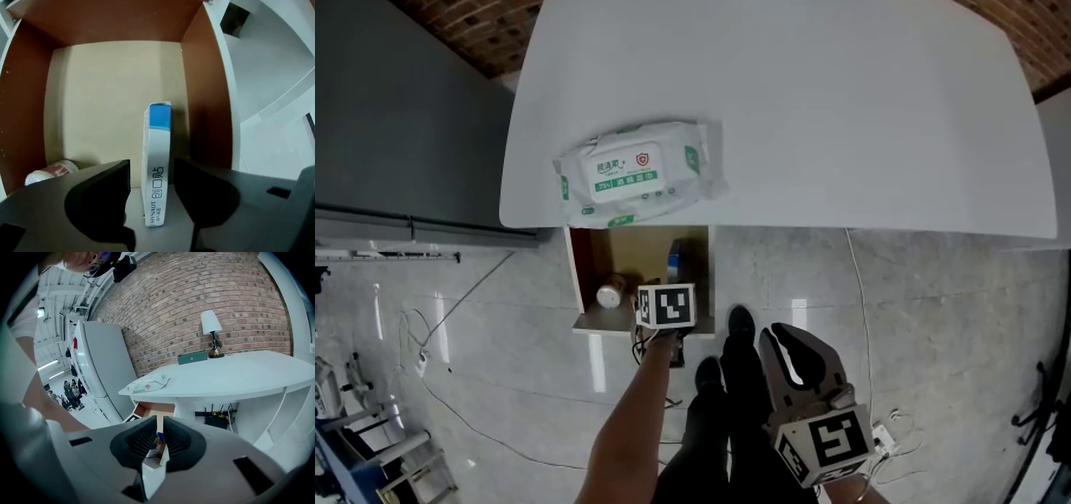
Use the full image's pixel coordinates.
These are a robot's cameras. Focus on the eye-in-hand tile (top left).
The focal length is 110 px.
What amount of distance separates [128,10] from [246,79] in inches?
29.15

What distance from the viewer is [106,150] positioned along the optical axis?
16.3 cm

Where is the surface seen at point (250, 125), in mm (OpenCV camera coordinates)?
(554, 15, 567)

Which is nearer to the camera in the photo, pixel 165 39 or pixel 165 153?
pixel 165 153

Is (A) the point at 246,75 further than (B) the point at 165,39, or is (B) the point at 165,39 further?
(A) the point at 246,75

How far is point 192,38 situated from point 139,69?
9.4 cm

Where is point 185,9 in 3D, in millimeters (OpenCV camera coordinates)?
(40, -150, 95)

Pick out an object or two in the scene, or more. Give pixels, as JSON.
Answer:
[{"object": "drawer", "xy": [18, 111]}]

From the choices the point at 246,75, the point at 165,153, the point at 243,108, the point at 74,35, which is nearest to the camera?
the point at 165,153

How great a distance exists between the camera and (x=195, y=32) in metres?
0.115

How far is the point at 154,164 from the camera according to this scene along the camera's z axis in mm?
78

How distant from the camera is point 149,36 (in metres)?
0.150

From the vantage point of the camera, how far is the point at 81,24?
101mm

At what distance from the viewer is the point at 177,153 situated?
178mm

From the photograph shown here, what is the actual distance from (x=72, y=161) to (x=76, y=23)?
0.220 metres

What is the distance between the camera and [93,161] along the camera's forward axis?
162 millimetres

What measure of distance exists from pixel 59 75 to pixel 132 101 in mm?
145

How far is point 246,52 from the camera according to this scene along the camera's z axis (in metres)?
0.441
